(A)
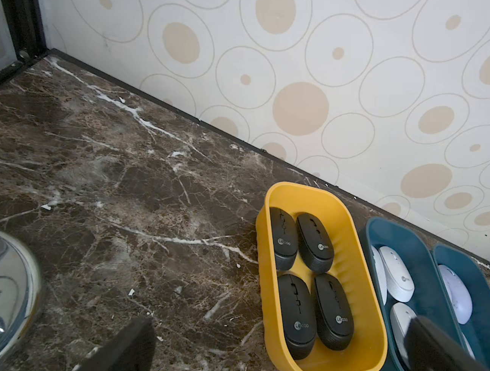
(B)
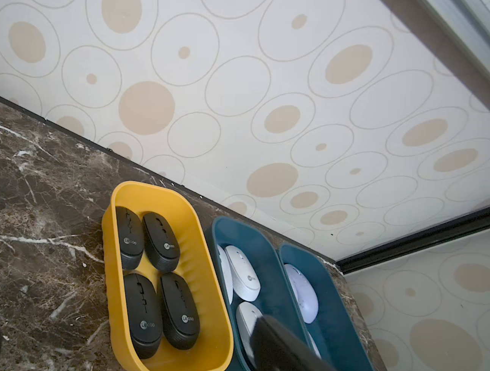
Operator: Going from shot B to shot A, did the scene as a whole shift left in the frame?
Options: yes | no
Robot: no
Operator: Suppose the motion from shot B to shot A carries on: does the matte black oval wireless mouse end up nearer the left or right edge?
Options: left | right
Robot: right
